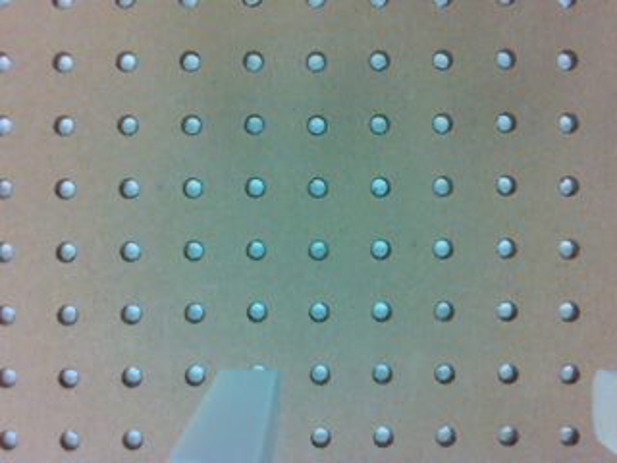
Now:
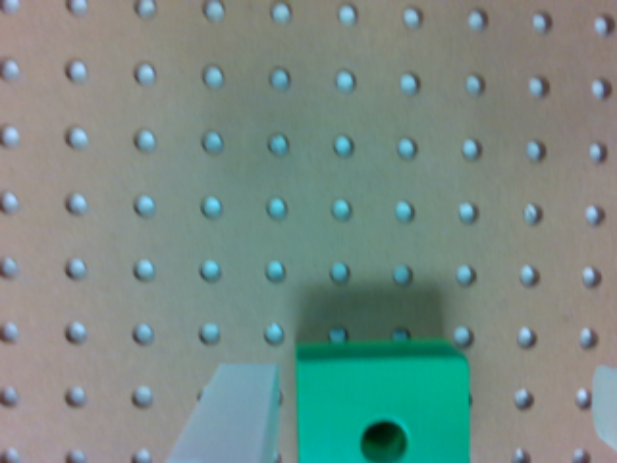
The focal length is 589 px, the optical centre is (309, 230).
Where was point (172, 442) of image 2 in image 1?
out of view
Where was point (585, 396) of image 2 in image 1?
on the gripper
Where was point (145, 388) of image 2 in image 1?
out of view
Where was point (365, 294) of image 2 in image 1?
on the gripper
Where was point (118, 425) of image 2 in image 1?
out of view
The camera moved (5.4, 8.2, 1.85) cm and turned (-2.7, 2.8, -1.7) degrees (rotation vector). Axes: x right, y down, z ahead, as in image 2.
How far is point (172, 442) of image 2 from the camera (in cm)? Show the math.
Match in image 1: out of view, so can't triangulate
Estimated depth ≈ 23.2 cm
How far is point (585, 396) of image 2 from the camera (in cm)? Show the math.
Match in image 1: it moves with the camera, so can't triangulate
Estimated depth ≈ 2.7 cm
